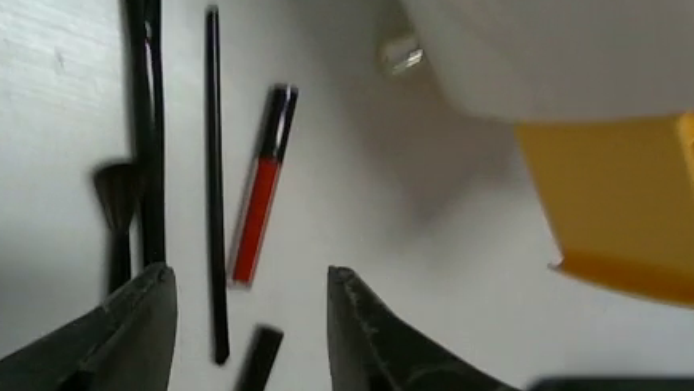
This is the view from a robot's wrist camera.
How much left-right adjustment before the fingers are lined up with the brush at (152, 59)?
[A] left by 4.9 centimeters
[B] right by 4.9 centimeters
A
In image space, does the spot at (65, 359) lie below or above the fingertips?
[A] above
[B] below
B
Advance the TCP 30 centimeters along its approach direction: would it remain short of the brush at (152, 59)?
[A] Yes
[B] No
B
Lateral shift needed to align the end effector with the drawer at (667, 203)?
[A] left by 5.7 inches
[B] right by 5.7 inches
B
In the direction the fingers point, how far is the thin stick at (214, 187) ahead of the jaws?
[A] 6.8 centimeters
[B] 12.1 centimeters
B
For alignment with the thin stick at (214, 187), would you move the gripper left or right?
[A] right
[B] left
B
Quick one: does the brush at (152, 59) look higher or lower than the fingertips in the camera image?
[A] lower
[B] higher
B
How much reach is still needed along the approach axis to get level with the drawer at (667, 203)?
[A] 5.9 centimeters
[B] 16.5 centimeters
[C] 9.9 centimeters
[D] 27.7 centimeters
A
